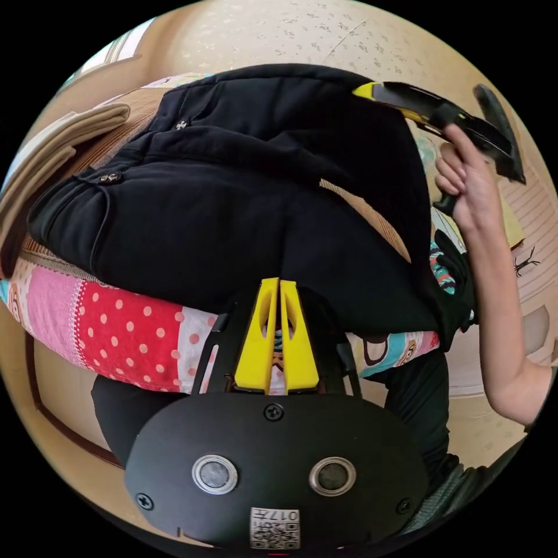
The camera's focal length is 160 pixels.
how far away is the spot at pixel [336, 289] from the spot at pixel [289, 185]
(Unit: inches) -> Straight line: 6.3 inches.
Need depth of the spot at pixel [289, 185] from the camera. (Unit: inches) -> Somewhere near 8.4 inches.
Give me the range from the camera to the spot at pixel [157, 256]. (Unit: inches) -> The depth is 4.8 inches.
